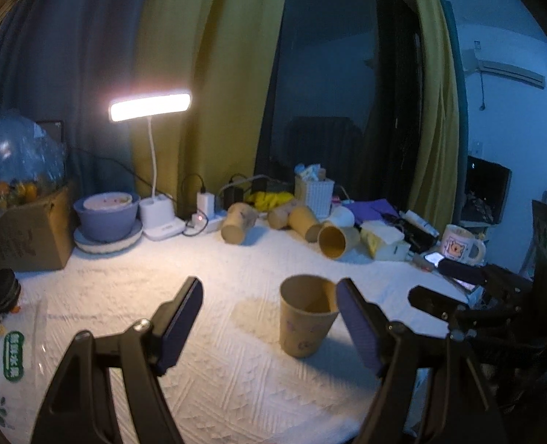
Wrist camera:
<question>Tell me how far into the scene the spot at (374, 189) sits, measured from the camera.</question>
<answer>around 130.6 cm</answer>
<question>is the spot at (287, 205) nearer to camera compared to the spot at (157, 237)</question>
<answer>no</answer>
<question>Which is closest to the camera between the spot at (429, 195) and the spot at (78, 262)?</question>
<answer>the spot at (78, 262)</answer>
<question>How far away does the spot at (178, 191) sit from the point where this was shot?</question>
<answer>around 53.4 cm</answer>
